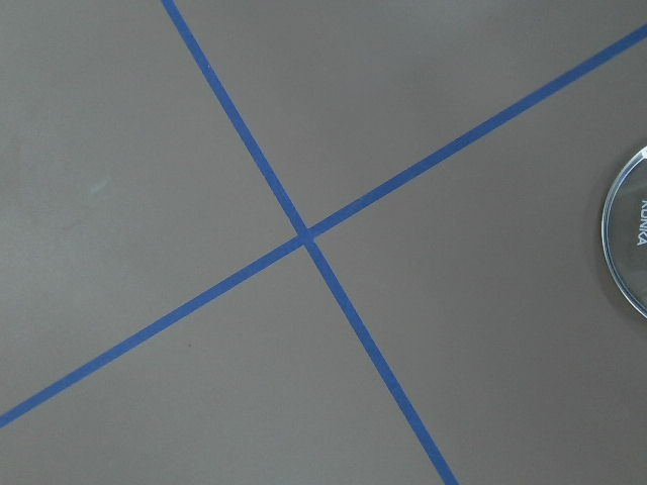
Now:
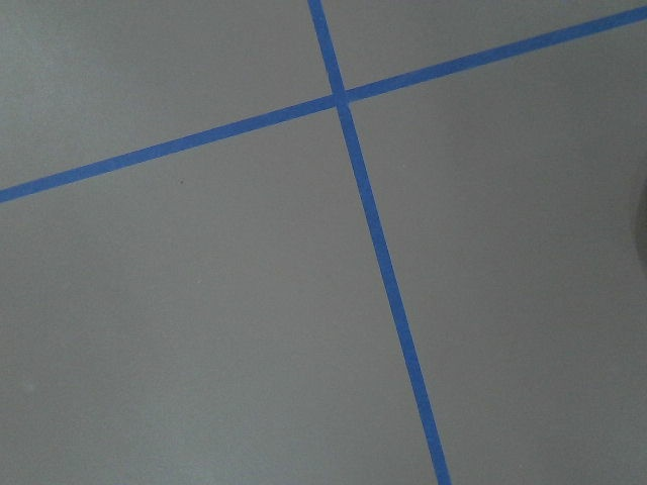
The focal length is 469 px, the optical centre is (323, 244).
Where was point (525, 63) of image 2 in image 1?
[454, 163]
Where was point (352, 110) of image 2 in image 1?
[318, 244]
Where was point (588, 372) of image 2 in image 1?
[602, 423]
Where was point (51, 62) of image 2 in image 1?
[57, 271]
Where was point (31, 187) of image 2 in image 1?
[64, 383]
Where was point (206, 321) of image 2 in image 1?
[241, 465]
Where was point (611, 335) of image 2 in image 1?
[611, 383]
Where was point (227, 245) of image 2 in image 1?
[242, 390]
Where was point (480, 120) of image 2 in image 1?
[431, 222]
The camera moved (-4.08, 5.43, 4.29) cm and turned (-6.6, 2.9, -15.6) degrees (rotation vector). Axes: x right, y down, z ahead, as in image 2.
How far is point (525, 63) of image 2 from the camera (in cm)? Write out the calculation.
Match in image 1: (454, 163)
Lens distortion: small
Corrected for the turn = (454, 163) rotated by (6.6, -2.9, 15.6) degrees = (456, 144)
Disparity in y = 144 - 63 = 81 px
Pixels from centre = 144 - 244 = -100 px
Depth = (focal length * move down - pixels from centre * move ahead) / disparity = (469 * 5.43 - (-100) * 4.29) / 81 = (2546.67 - (-429)) / 81 = 2975.67 / 81 = 36.7 cm
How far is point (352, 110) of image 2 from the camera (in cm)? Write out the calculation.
Match in image 1: (318, 244)
Lens distortion: small
Corrected for the turn = (318, 244) rotated by (6.6, -2.9, 15.6) degrees = (302, 186)
Disparity in y = 186 - 110 = 76 px
Pixels from centre = 186 - 244 = -58 px
Depth = (focal length * move down - pixels from centre * move ahead) / disparity = (469 * 5.43 - (-58) * 4.29) / 76 = (2546.67 - (-248.82)) / 76 = 2795.49 / 76 = 36.8 cm
